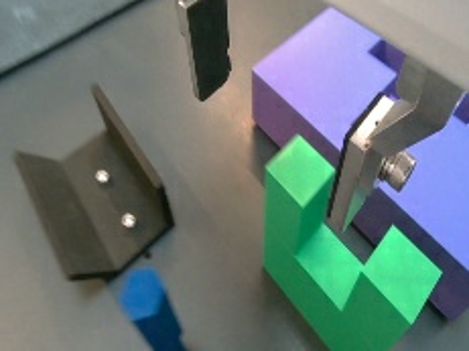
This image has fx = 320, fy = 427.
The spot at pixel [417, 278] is 4 inches above the tabletop.
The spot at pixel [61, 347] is 0 inches above the tabletop.
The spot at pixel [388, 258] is 4 inches above the tabletop.
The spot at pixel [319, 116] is 2 inches above the tabletop.
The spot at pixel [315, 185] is 4 inches above the tabletop.
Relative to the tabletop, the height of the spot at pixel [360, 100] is 2 inches.
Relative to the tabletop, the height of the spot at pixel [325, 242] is 2 inches.
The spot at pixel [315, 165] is 4 inches above the tabletop.
